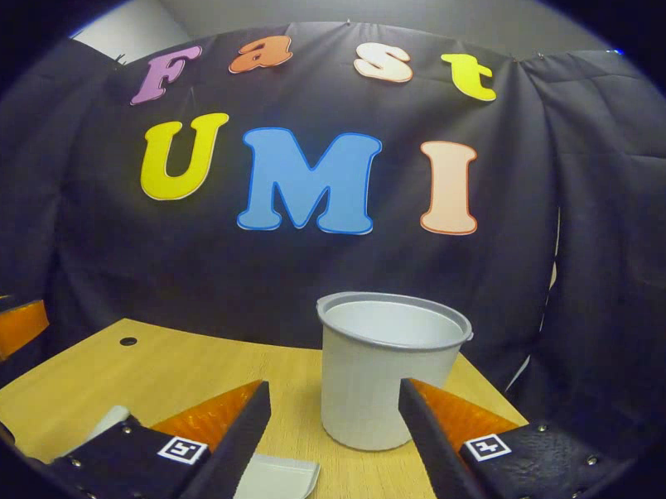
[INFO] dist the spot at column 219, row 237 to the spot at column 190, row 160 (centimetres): 30.6
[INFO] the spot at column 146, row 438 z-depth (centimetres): 5.9
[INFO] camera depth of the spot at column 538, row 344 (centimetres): 64.9
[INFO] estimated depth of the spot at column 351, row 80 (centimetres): 69.9
